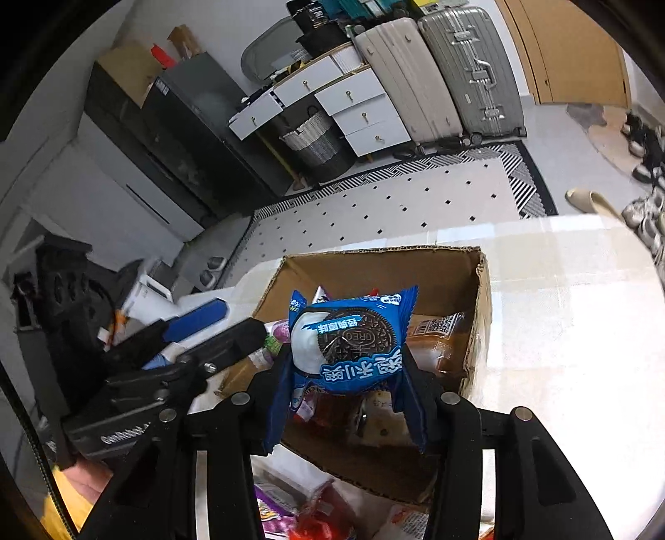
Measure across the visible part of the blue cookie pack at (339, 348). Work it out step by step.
Actual span: about 4.5 cm
Edge pixels: (291, 350), (402, 346)
Span in pixels = sqrt((402 - 291)^2 + (350 - 346)^2) = 111 px
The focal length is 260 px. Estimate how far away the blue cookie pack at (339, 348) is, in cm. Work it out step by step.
Depth = focal length * actual span / span in pixels = 260 * 4.5 / 111 = 10.5 cm
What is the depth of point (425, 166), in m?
1.298
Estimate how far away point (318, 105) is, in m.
1.320
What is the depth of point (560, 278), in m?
0.199
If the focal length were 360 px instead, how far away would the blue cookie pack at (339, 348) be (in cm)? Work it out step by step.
Depth = focal length * actual span / span in pixels = 360 * 4.5 / 111 = 14.6 cm
